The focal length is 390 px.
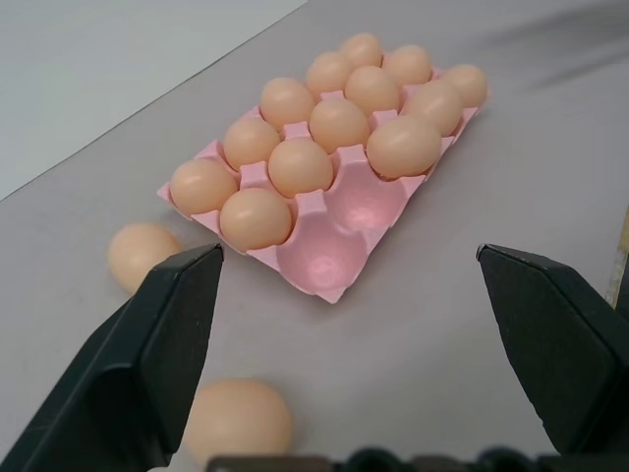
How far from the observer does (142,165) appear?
0.29m

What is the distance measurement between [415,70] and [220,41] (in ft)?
0.71

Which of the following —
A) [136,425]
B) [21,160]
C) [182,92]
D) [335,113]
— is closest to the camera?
[136,425]

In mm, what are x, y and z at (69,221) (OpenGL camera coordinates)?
(-167, 11, -261)

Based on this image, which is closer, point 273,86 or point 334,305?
point 334,305

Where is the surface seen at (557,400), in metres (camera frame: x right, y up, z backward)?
(0.046, -0.031, -0.072)

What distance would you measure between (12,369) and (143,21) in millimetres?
394

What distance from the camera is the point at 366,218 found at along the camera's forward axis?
24.0 cm

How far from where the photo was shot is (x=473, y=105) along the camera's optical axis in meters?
0.28

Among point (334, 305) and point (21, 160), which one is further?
point (21, 160)

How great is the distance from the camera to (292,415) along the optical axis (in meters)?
0.18

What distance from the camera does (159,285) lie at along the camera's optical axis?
72 millimetres

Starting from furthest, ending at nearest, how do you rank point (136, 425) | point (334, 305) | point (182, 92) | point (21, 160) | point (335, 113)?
1. point (182, 92)
2. point (21, 160)
3. point (335, 113)
4. point (334, 305)
5. point (136, 425)

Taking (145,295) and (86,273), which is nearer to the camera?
(145,295)

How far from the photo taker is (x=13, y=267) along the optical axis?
0.24 meters

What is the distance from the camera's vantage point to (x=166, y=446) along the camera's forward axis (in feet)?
0.23

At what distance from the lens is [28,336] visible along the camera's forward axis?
0.21m

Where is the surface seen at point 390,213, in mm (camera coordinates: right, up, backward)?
(46, 15, -236)

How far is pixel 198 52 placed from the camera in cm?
38.7

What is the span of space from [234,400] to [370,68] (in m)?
0.24

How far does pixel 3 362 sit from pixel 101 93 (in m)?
0.25

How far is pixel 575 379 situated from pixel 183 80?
37.7cm

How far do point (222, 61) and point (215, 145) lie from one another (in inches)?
6.42
